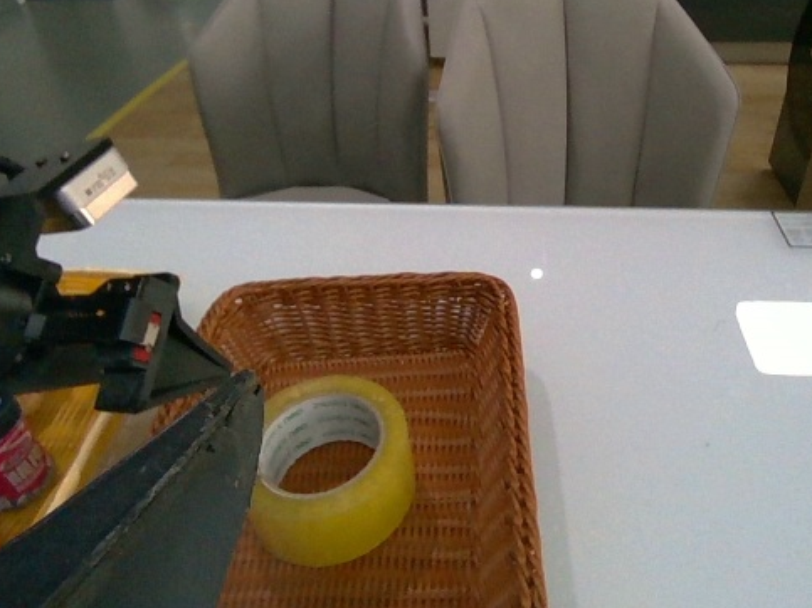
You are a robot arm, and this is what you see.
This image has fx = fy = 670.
> Does the tape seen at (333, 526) sit on the left-hand side of the gripper in this picture? Answer yes or no.
Yes.
> How far forward of the tool tip is the tape, along the tool axis? Answer in a sentence.
In the gripper's forward direction, the gap from the tips to the tape measures 17.3 cm.
> In the gripper's frame, what's the up/down move from the current aim to the tape? Answer in a sentence.
On the wrist cam picture, the tape is away from where the fingers aim, vertically, by 26.5 cm down.
